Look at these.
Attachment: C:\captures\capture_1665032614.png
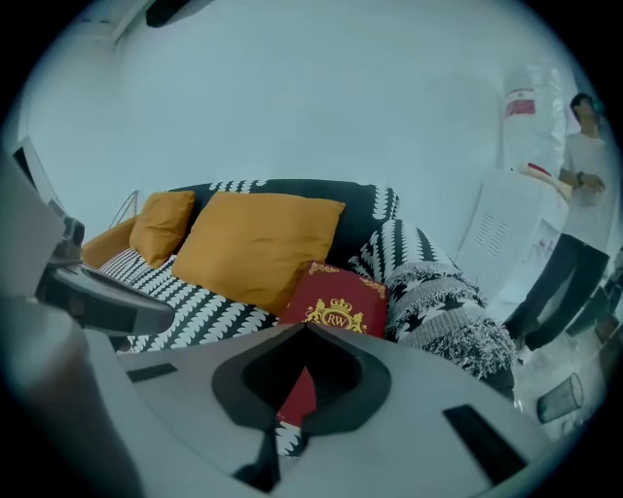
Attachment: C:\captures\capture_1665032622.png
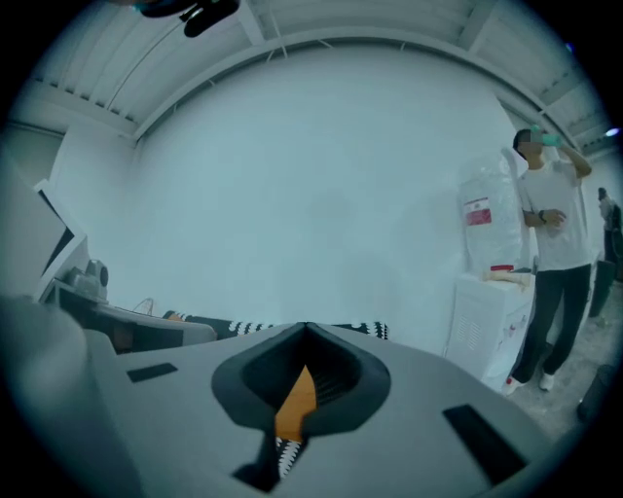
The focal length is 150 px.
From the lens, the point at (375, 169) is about 60.0cm away.
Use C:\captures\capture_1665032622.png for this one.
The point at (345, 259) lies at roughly 63.1cm from the camera.
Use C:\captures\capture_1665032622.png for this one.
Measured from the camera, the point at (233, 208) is 72.3cm away.
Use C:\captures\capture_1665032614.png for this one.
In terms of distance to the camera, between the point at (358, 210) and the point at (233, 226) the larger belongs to the point at (358, 210).
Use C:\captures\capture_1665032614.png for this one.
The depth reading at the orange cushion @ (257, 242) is 35.5cm.
